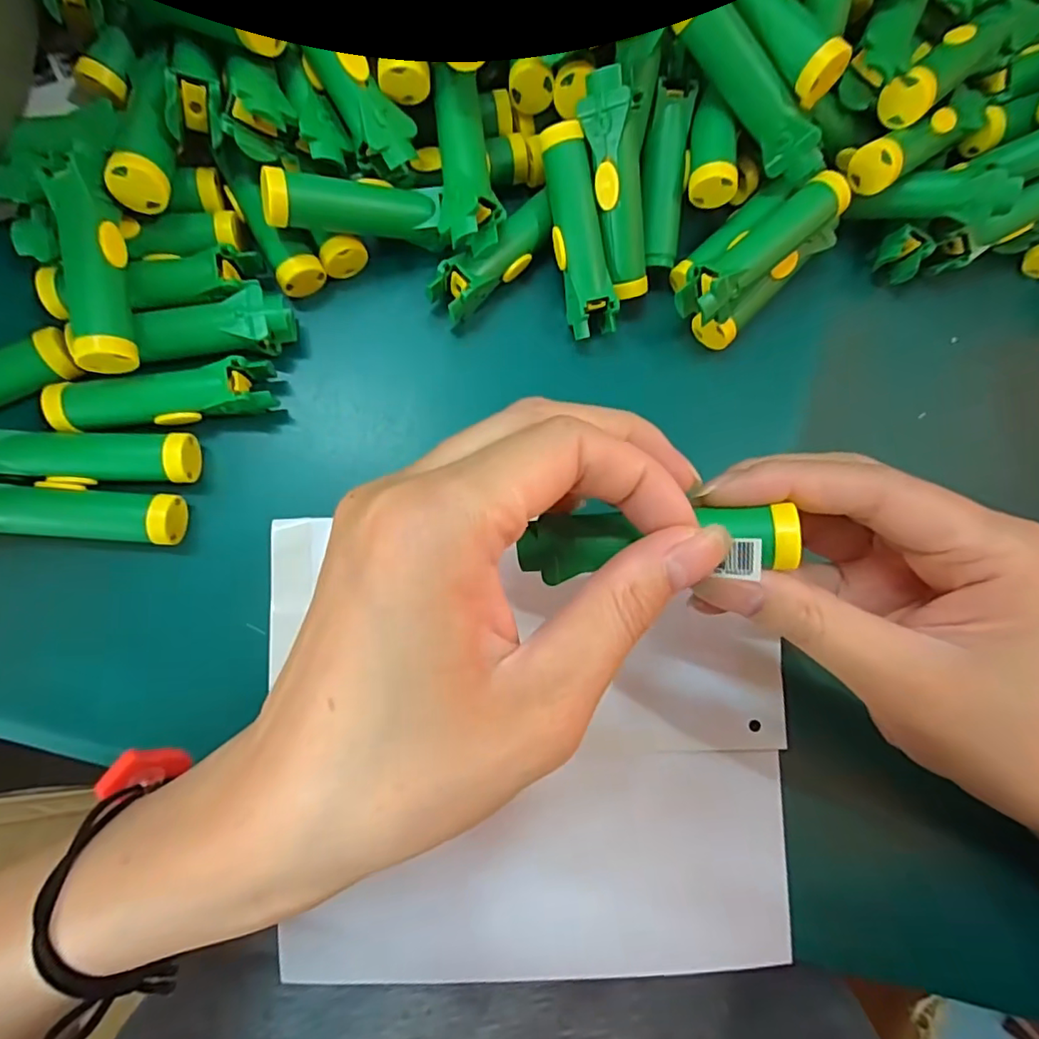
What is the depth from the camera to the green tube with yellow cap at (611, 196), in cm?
22.8
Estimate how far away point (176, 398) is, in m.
0.213
